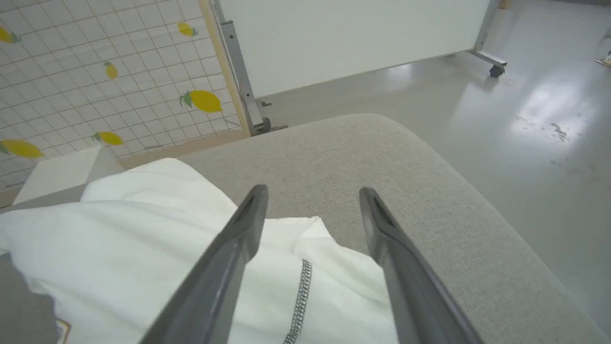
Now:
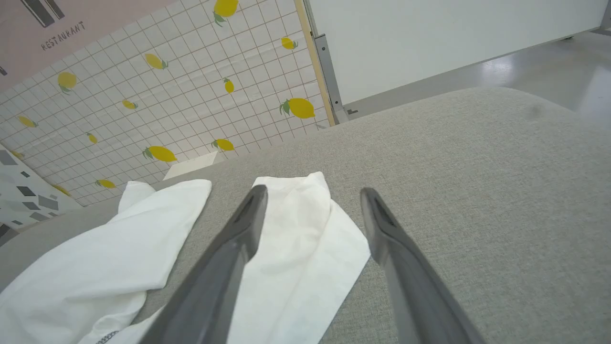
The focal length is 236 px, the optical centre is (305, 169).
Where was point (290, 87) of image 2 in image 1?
[191, 78]
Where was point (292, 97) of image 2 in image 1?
[194, 88]
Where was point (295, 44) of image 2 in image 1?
[194, 31]
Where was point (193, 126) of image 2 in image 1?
[64, 116]
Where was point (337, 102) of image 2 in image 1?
[248, 95]
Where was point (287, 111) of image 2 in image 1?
[189, 103]
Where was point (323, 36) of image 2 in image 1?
[231, 23]
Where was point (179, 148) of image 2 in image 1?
[46, 141]
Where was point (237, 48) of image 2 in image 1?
[119, 27]
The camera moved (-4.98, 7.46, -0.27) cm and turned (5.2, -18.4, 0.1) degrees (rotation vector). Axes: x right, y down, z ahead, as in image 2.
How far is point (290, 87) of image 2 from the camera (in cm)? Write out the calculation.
In image 1: (191, 78)
Lens distortion: small
With the camera's turn undone = (191, 78) rotated by (-5.2, 18.4, -0.1) degrees = (276, 109)
Disparity in y = 109 − 87 = 22 px
Pixels from centre = 109 − 169 = -60 px
Depth = (focal length × move down − pixels from centre × move ahead) ÷ disparity = (236 × 7.46 − (-60) × (-0.27)) ÷ 22 = (1760.56 − 16.2) ÷ 22 = 1744.36 ÷ 22 = 79.3 cm
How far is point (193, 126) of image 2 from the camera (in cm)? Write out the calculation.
In image 1: (64, 116)
Lens distortion: too large to triangulate
Estimated depth ≈ 87.9 cm
